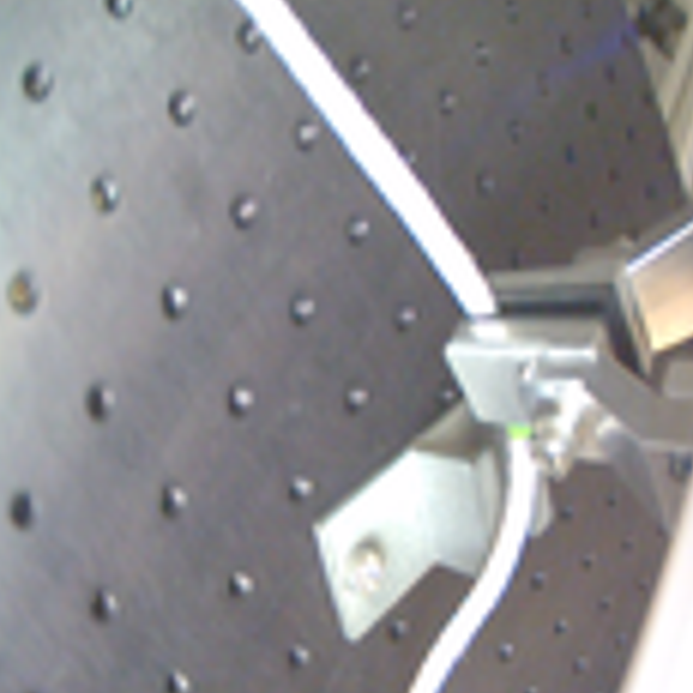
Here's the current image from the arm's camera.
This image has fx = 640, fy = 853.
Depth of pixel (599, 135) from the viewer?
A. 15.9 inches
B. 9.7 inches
B.

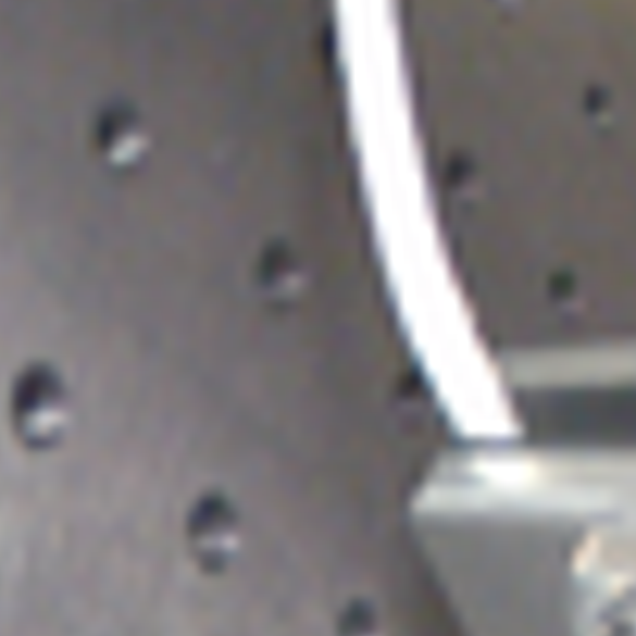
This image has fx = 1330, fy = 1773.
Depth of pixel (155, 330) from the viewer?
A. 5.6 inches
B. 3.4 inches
A.

